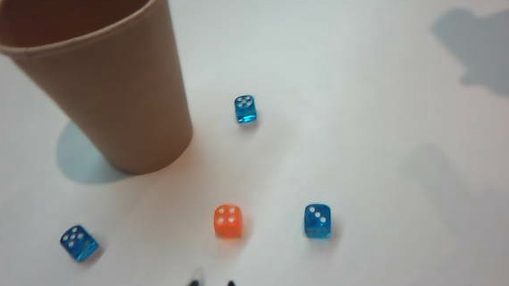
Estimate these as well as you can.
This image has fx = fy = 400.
Prompt: In a smallest-to-largest lineup, would putting the tan paper cup before the orange die located at x=228, y=220 be a mistake?
Response: yes

Prompt: Looking from the camera, where would a wedge on the tan paper cup stop it from drifting sideways into the orange die located at x=228, y=220, right or left?
Response: right

Prompt: Would the orange die located at x=228, y=220 overhang the gripper more than the tan paper cup does?
Response: no

Prompt: Pulling the tan paper cup toward the side edge of the photo it's closest to: left or right?
Response: left

Prompt: Reading the picture downward from its upper edge, which comes last, the tan paper cup or the orange die located at x=228, y=220?
Response: the orange die

